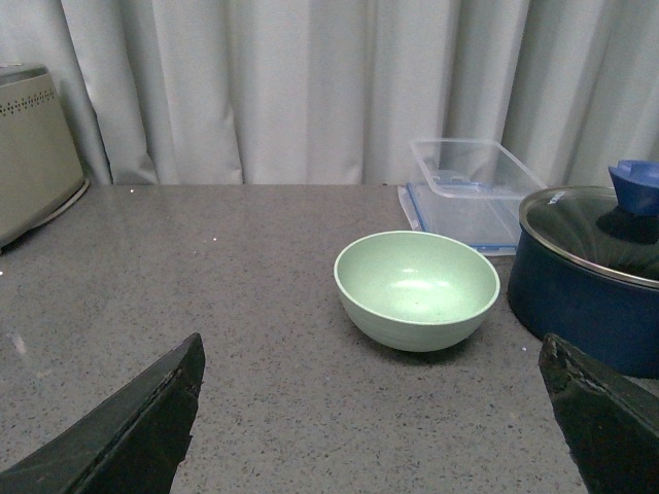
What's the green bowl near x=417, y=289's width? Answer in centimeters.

12.7 centimeters

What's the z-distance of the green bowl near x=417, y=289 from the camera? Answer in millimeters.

402 millimeters

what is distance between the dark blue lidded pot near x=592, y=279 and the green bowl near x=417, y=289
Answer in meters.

0.150 meters

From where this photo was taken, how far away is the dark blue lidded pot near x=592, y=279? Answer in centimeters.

30.0 centimeters

